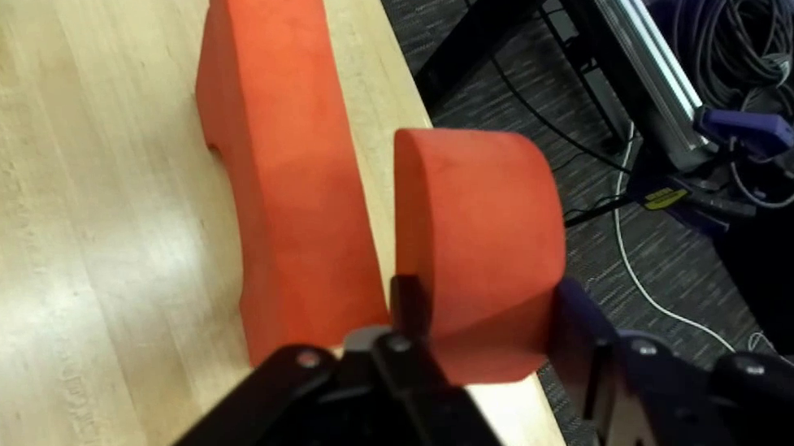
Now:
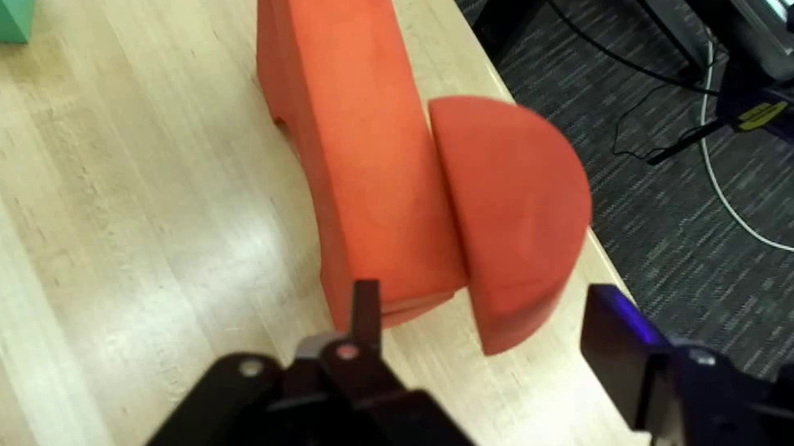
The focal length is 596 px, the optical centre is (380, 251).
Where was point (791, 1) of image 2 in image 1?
[698, 103]
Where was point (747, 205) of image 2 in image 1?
[647, 272]
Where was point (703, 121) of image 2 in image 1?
[618, 190]
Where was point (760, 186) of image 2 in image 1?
[660, 256]
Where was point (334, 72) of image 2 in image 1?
[281, 121]
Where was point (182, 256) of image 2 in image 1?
[102, 265]
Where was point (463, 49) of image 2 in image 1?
[406, 104]
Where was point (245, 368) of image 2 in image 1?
on the gripper
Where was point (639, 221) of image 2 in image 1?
hidden
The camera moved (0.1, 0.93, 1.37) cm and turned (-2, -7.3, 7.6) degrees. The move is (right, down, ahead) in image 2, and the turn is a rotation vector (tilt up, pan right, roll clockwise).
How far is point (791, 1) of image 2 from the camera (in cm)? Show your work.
In image 1: (698, 103)
Lens distortion: small
Corrected for the turn = (698, 103) rotated by (2, 7.3, -7.6) degrees = (781, 18)
Disparity in y = 18 - 1 = 17 px
Pixels from centre = 18 - 251 = -233 px
Depth = (focal length × move down - pixels from centre × move ahead) / disparity = (596 × 0.93 - (-233) × 1.37) / 17 = (554.28 - (-319.21)) / 17 = 873.49 / 17 = 51.4 cm
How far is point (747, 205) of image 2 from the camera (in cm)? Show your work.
In image 1: (647, 272)
Lens distortion: small
Corrected for the turn = (647, 272) rotated by (2, 7.3, -7.6) degrees = (743, 209)
Disparity in x = 743 - 747 = -4 px, too small to triangulate
Depth ≈ 164.1 cm
